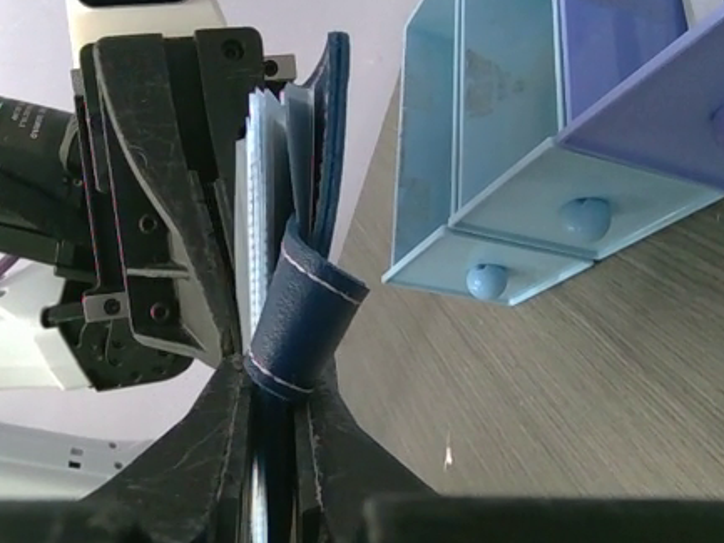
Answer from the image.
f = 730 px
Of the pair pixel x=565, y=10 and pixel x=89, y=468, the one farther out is pixel x=89, y=468.
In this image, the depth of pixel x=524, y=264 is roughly 14 inches.
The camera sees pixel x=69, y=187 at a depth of 12 inches.
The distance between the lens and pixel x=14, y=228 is 13 inches.
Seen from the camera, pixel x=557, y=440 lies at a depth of 14 inches.
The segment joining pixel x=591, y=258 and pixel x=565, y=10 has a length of 5 inches.
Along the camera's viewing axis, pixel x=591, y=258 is 13 inches out.
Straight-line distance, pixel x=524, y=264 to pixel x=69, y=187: 8 inches.
